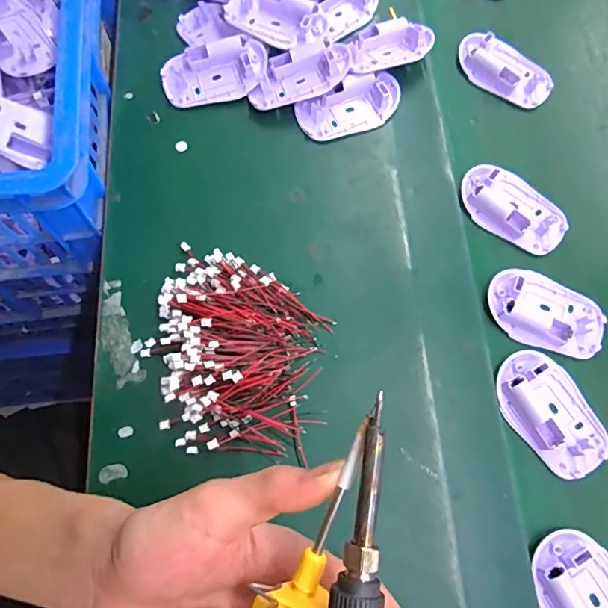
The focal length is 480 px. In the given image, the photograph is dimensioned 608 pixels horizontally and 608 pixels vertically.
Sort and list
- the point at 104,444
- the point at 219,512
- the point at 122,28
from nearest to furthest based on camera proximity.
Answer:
the point at 219,512 → the point at 104,444 → the point at 122,28

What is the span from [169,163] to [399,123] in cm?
21.0

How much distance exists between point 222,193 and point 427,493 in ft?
0.945

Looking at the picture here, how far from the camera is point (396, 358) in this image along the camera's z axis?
0.374 metres

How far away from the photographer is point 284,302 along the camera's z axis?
15.09 inches

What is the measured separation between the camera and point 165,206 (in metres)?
0.411

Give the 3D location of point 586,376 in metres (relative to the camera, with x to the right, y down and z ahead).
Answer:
(0.222, 0.057, 0.381)

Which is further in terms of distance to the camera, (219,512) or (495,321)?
(495,321)

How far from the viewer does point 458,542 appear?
0.333m

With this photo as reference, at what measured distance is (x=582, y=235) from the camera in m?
0.430

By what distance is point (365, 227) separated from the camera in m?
0.411

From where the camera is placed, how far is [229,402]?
0.352 m

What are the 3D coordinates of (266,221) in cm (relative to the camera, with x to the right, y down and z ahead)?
(-3.2, -7.0, 41.1)

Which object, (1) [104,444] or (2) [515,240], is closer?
(1) [104,444]

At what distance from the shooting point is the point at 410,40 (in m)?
0.451

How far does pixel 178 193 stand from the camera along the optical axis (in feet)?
1.361

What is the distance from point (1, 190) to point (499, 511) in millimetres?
406

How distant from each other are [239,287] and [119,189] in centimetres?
14.0

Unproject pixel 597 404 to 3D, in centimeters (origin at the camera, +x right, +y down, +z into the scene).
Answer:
(22.7, 7.7, 37.4)

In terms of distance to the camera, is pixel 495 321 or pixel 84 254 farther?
pixel 84 254

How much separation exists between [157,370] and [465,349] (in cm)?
23.7

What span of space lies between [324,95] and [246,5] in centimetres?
11.9

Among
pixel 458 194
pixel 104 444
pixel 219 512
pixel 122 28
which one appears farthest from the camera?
pixel 122 28
